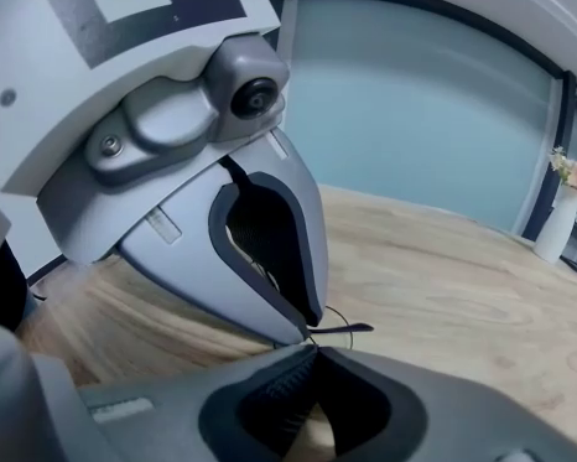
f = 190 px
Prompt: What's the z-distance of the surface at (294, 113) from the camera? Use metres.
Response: 0.933 m

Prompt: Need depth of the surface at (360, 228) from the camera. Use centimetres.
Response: 32.1 cm

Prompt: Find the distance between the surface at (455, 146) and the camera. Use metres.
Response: 0.715 m

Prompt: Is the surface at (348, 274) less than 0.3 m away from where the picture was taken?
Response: yes

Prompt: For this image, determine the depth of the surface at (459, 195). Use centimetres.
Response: 78.4 cm

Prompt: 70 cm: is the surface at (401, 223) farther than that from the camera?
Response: no

